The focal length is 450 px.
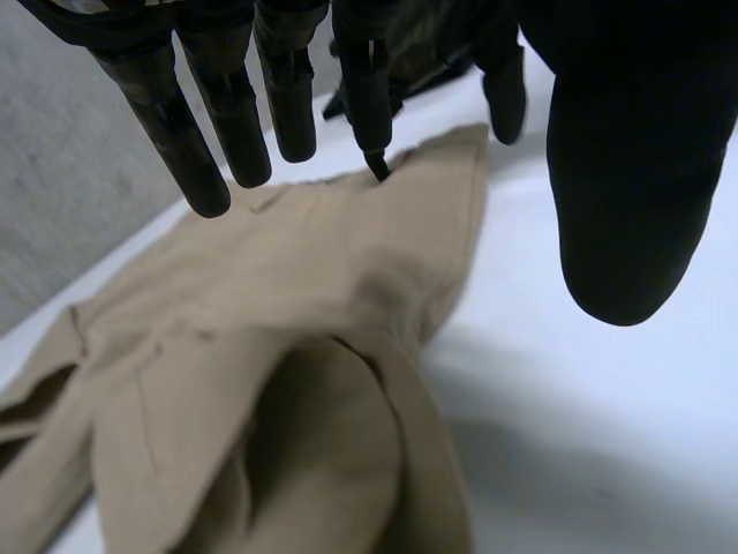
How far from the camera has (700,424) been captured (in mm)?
170

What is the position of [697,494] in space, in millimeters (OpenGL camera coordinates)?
(113, -74, -155)

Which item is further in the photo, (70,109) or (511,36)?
(70,109)

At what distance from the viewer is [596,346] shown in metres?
0.213

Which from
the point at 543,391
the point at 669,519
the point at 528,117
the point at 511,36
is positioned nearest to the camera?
the point at 669,519

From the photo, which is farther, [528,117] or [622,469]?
[528,117]

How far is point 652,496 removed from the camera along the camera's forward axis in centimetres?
16.0

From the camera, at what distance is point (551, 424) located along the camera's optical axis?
7.72 inches

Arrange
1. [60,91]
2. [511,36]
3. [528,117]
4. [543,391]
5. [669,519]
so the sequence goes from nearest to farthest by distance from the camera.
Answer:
[669,519] → [543,391] → [511,36] → [528,117] → [60,91]

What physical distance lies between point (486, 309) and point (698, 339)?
10.1 cm

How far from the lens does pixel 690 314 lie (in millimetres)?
203

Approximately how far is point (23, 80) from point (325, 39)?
608 millimetres

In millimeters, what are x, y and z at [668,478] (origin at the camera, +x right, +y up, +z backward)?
(108, -71, -162)

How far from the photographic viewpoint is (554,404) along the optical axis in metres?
0.202

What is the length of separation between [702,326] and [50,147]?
0.802 m

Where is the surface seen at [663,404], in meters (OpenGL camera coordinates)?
(0.119, -0.050, -0.181)

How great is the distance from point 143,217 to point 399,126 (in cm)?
48.5

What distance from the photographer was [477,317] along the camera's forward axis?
259 millimetres

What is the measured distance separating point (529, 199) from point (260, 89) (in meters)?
0.756

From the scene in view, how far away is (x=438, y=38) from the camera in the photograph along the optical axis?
0.821 feet

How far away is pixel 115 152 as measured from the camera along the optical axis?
2.376 feet

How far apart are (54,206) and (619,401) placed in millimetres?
766

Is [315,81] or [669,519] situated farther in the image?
[315,81]
